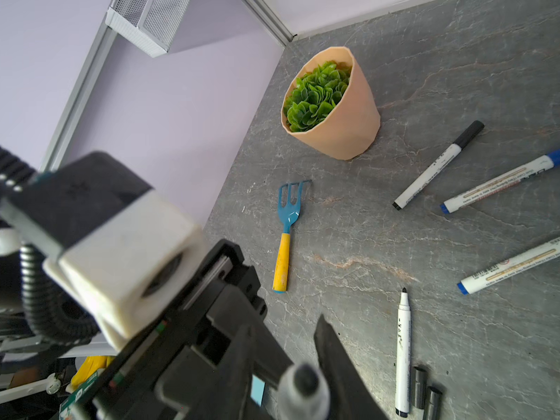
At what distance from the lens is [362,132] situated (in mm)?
359

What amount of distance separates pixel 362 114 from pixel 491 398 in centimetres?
32.8

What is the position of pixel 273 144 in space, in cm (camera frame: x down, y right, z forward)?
(-15.9, -1.5, 60.5)

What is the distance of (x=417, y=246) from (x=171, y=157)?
0.643 metres

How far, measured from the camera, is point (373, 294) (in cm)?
32.5

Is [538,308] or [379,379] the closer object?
[538,308]

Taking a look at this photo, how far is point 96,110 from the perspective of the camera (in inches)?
21.99

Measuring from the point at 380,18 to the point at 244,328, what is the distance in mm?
593

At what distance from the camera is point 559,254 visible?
208 mm

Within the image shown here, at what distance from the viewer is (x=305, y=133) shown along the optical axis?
0.334 meters

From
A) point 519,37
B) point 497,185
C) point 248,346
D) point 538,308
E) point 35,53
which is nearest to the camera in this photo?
point 248,346

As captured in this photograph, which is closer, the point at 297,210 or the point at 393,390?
the point at 393,390

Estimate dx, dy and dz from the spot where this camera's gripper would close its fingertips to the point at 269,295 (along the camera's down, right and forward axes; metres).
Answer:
(0.109, -0.021, 0.370)

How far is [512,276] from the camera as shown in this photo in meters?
0.233

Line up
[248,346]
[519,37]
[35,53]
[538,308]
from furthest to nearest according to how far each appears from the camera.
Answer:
[35,53]
[519,37]
[538,308]
[248,346]

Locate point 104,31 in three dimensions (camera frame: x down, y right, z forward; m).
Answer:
(-0.361, -0.377, 0.503)

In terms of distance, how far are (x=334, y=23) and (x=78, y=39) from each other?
0.579m

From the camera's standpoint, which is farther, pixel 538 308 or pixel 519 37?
pixel 519 37

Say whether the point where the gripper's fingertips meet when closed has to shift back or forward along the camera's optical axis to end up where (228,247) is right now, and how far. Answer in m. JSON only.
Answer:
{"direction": "forward", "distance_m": 0.071}

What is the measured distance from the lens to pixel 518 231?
9.36 inches

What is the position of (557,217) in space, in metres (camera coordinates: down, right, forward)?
(0.007, 0.269, 0.221)

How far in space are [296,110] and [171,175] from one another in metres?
0.483

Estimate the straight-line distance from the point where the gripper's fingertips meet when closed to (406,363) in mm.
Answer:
252

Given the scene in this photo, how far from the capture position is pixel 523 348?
0.216 metres

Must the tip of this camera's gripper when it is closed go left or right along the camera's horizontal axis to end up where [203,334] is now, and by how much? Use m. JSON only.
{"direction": "left", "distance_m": 0.045}

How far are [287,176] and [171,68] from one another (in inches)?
16.31

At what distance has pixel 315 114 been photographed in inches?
13.42
